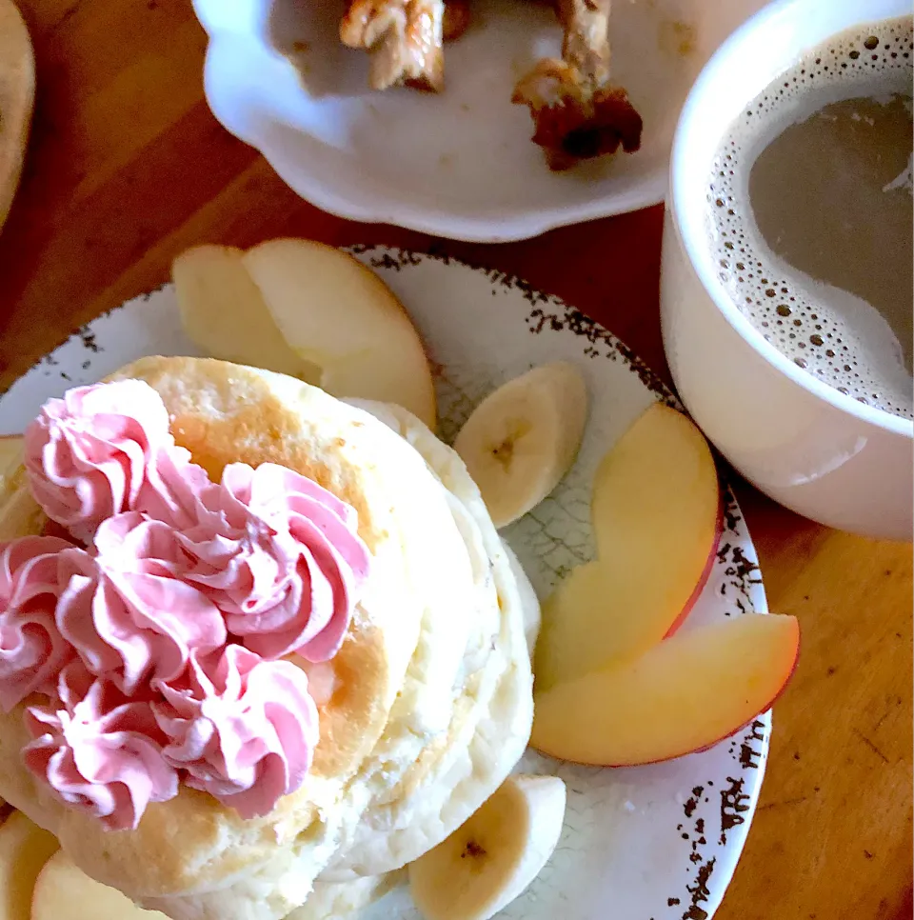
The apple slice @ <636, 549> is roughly 2.7 cm across.
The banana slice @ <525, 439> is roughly 2.5 cm across.
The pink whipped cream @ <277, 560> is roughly 3.8 cm across.
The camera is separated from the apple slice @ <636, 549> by 30.4 cm.
